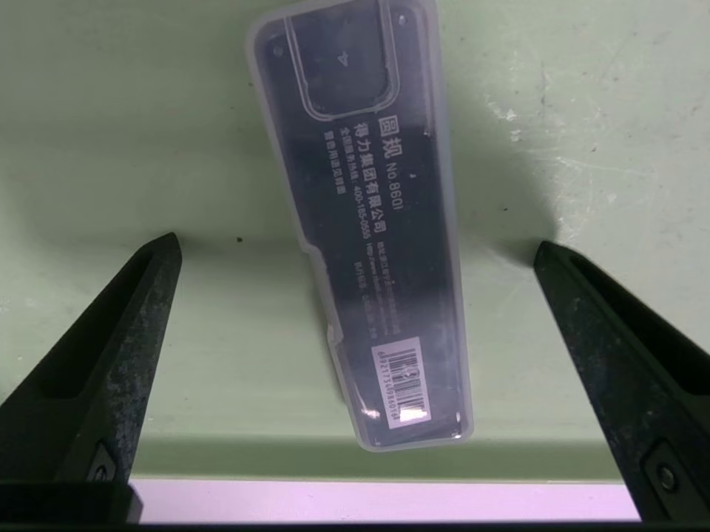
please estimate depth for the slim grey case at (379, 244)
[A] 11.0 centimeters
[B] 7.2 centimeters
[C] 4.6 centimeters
A
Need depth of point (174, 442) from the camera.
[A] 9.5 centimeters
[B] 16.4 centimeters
B
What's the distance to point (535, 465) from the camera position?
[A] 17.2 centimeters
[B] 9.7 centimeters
A
